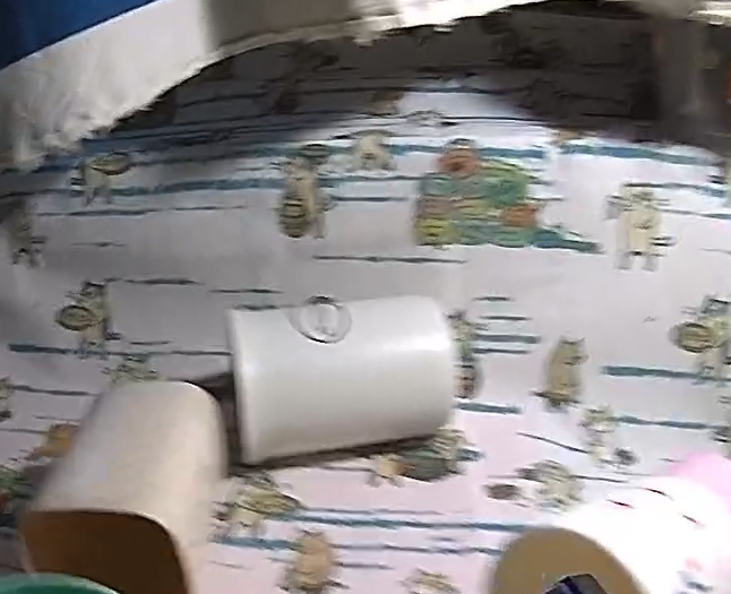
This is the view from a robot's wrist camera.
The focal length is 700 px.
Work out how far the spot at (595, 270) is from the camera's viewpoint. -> about 15.5 inches
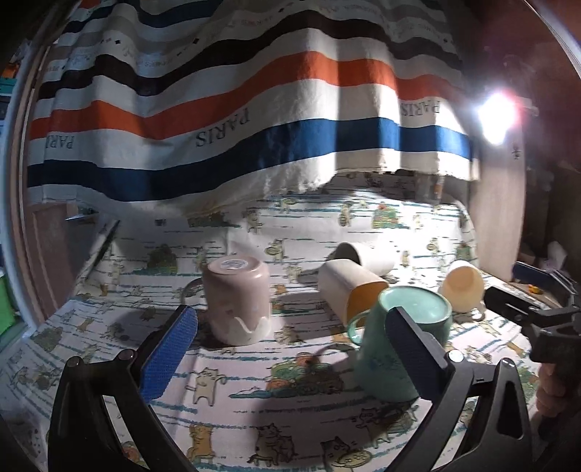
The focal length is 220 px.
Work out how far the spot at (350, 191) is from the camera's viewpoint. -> about 21.5 inches
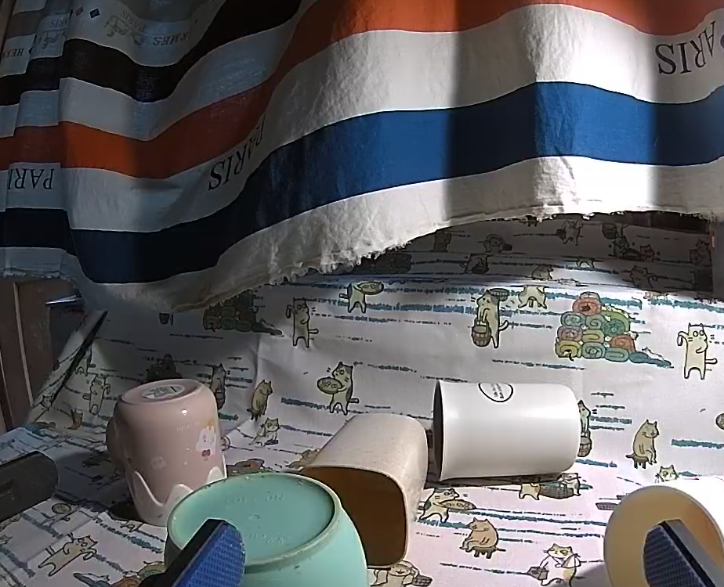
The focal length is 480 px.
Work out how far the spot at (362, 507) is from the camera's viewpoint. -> about 10.0 inches
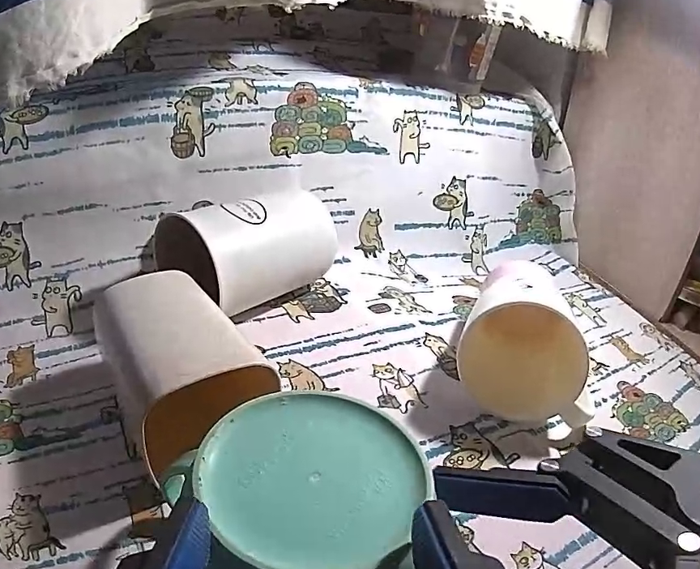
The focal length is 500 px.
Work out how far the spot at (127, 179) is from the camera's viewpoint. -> about 13.4 inches
